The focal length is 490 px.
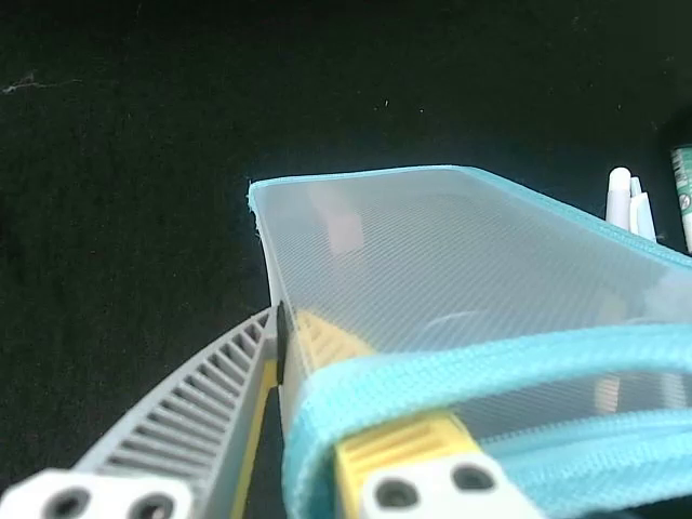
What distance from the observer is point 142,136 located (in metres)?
0.343

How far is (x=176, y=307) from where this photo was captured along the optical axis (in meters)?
0.315

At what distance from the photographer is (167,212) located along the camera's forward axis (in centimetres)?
33.2

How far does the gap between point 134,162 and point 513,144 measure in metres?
0.260

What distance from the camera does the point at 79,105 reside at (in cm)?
34.7

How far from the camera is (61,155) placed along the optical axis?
0.339 m

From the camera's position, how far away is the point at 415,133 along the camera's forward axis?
340 mm

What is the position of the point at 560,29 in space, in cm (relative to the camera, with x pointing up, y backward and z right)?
(16.3, -36.1, 16.5)

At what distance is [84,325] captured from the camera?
0.312 metres

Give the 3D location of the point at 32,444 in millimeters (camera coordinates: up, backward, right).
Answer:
(-114, -294, -180)

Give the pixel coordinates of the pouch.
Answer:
(433,260)

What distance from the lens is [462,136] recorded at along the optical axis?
1.114 feet

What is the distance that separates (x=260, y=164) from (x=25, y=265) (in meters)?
0.165

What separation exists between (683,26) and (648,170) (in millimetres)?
123

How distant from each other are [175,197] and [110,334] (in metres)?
0.098
